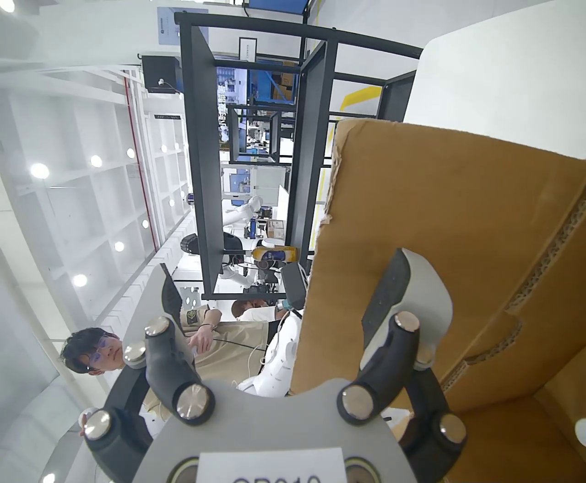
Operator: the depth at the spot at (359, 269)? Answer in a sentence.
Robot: I'd estimate 5 inches.
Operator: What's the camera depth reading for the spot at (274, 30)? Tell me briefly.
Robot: Looks like 18 inches.
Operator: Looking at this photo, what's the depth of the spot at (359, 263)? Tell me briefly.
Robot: 5 inches from the camera.
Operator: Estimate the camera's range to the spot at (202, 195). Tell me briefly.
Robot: 24 inches from the camera.
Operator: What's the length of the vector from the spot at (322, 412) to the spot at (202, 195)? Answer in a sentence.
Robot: It's about 25 inches.
